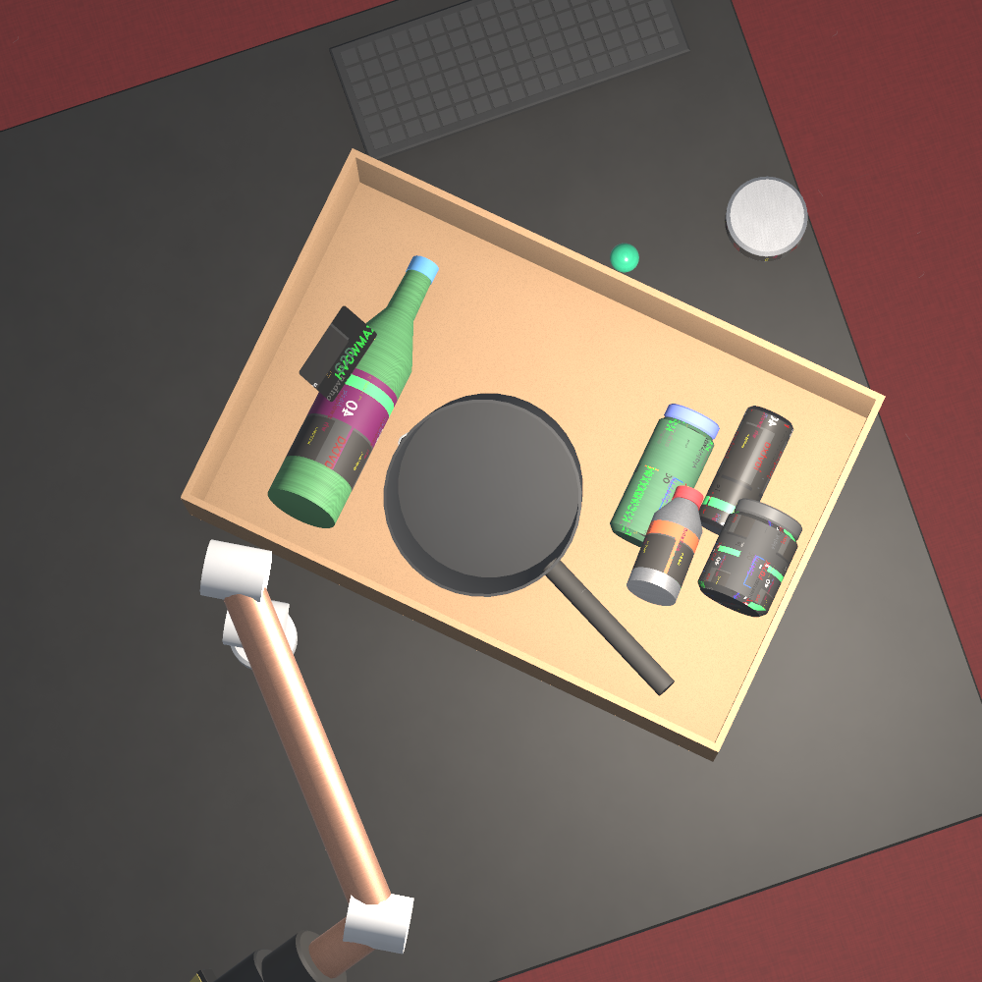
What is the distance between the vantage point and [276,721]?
12.696 ft

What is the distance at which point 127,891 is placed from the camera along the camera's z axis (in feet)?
14.086

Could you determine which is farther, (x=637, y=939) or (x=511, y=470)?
(x=637, y=939)

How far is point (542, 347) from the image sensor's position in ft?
14.336

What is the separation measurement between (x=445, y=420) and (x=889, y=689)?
21.08 inches

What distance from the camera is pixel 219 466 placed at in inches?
171.22

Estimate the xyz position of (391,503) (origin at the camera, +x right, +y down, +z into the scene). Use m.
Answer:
(-0.101, 0.012, 4.253)

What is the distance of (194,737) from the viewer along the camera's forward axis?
4.316 m

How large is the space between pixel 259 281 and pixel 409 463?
25.8 centimetres

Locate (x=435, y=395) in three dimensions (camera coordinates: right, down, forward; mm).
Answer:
(-58, -100, 4363)

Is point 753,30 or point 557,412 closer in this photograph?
point 557,412

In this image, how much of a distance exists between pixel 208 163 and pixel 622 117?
438 mm

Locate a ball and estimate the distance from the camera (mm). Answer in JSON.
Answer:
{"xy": [624, 257], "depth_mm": 4355}

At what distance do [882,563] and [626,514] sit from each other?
0.908 ft

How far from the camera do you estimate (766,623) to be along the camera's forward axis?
170.31 inches

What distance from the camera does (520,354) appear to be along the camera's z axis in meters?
4.369

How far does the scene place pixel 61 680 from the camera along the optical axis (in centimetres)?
432.5
